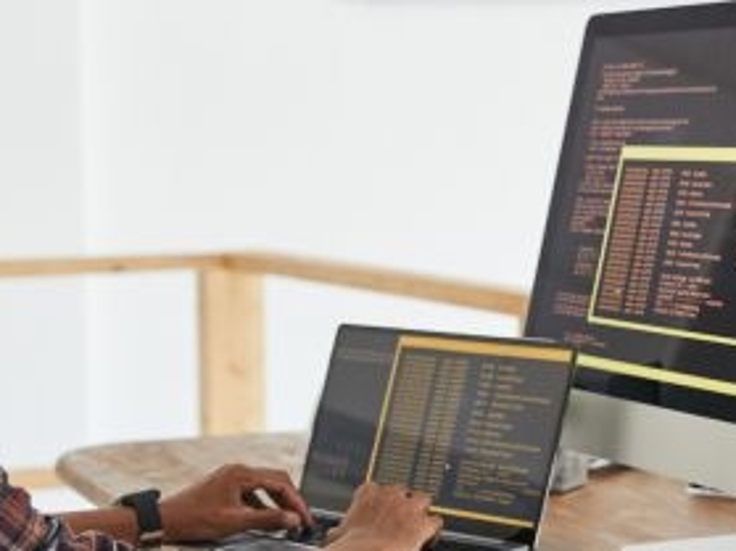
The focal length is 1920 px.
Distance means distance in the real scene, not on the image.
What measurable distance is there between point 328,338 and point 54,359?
86 cm

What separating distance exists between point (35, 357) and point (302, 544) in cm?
352

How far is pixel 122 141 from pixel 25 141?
0.98ft

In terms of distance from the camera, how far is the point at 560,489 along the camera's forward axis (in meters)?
1.79

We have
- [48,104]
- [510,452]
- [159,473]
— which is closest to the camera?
[510,452]

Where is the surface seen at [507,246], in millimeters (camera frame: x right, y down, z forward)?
(407, -84, 5676)

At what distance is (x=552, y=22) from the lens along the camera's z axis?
18.7 ft

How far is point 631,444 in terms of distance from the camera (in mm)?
1621

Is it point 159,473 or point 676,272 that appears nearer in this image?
point 676,272

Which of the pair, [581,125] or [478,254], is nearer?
[581,125]

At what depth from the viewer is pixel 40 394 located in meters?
4.99

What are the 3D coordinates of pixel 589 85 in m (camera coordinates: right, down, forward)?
(0.20, -0.17, 1.78)

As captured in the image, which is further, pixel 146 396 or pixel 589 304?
pixel 146 396

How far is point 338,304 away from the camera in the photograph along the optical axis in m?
5.45

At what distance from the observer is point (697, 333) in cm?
156

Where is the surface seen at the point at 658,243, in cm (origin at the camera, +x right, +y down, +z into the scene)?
(24, -3, 163)

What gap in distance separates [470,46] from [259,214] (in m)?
0.82

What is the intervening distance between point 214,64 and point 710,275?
3833 millimetres

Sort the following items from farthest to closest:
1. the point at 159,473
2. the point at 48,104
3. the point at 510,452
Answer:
the point at 48,104 → the point at 159,473 → the point at 510,452

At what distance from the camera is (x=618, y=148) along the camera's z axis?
1717 mm

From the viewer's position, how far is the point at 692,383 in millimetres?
1560

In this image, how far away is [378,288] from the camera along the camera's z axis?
3082mm

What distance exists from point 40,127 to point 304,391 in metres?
1.06
